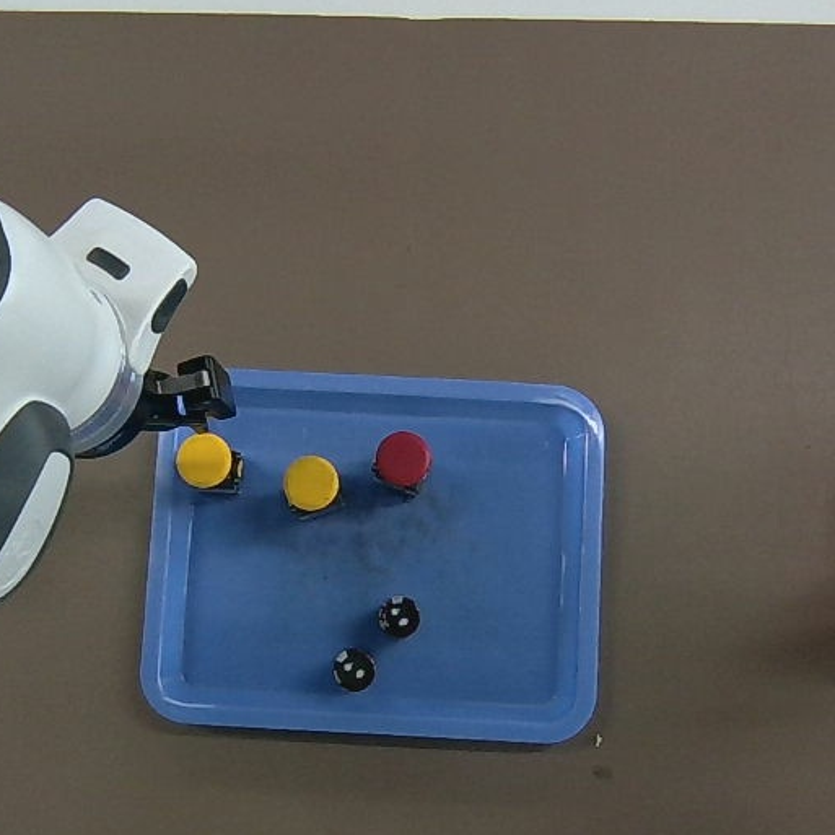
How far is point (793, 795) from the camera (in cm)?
83.3
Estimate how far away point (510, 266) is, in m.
0.880
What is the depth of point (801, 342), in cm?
87.4
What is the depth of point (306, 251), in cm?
88.0
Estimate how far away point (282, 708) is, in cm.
81.7
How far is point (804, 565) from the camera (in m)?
0.849
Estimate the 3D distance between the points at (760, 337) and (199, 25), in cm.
51.0
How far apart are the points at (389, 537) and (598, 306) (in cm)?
24.5
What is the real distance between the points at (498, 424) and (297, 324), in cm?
17.7
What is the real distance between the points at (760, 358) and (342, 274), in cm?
33.5
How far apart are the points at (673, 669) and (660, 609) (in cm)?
4.6
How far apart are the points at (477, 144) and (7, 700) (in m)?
0.565
